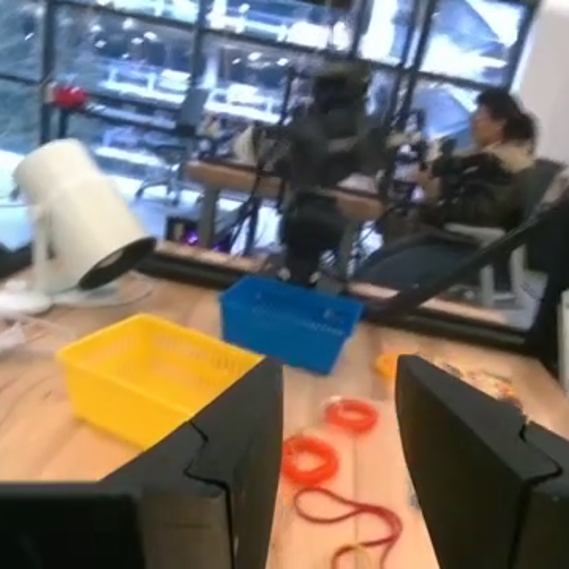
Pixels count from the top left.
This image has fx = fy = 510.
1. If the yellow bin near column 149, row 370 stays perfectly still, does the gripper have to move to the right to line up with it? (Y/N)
N.
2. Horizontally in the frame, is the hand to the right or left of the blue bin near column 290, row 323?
Right.
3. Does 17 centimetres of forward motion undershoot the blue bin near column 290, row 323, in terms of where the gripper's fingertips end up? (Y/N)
Y.
